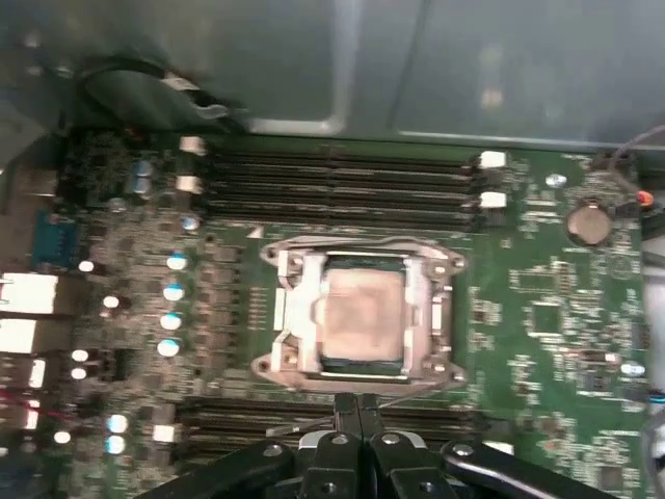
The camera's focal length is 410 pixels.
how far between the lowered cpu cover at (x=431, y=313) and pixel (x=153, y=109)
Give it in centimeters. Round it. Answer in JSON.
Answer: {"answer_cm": 17}
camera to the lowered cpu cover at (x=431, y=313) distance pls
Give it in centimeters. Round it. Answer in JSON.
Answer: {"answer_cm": 20}
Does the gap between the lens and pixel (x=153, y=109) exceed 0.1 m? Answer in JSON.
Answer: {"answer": true}
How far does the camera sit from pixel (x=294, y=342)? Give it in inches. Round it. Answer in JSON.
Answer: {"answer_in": 8}
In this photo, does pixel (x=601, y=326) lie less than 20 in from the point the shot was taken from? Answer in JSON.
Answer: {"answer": true}
